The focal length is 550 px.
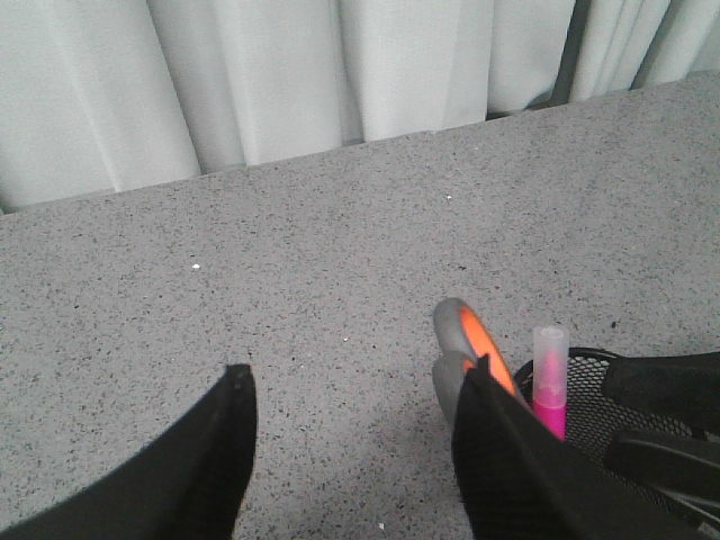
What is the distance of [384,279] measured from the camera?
0.412 metres

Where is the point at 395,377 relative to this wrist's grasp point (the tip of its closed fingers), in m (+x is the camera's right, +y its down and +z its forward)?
(0.023, 0.051, 0.244)

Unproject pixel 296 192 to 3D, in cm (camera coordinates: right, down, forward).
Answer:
(-5.4, -4.6, 46.9)

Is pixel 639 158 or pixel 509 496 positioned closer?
pixel 509 496

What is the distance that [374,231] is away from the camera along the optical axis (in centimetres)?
44.4

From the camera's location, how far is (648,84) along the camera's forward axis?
0.624 metres

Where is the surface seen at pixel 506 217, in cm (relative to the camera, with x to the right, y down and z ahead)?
(12.1, -2.5, 46.1)

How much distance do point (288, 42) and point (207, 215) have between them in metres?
0.149

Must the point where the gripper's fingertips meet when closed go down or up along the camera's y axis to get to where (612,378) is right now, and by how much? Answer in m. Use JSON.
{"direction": "down", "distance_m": 0.028}

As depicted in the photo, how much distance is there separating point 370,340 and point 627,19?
0.416m

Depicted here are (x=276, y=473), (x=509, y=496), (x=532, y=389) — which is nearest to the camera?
(x=509, y=496)

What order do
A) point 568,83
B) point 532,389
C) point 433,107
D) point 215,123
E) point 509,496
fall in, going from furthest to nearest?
point 568,83 > point 433,107 > point 215,123 > point 532,389 > point 509,496

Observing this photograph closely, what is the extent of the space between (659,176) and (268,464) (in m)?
0.415

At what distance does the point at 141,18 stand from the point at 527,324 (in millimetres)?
332

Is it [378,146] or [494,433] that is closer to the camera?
[494,433]

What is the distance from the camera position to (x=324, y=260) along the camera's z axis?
0.422 m

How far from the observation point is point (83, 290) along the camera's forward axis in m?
0.395

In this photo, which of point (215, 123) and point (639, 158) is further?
point (639, 158)

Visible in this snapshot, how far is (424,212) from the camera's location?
46.1 cm

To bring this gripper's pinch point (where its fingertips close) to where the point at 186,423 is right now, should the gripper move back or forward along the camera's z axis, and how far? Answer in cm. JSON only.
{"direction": "back", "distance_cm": 3.1}

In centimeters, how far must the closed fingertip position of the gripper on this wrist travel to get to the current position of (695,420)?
17.3

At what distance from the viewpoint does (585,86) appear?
588 mm

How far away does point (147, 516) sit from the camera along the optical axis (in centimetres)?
6.2

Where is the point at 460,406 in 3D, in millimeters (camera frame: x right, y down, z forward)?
(20, 32, 110)

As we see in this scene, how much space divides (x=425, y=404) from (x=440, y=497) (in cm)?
5.6

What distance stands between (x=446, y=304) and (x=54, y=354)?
0.278m

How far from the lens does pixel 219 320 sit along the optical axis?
1.258 ft
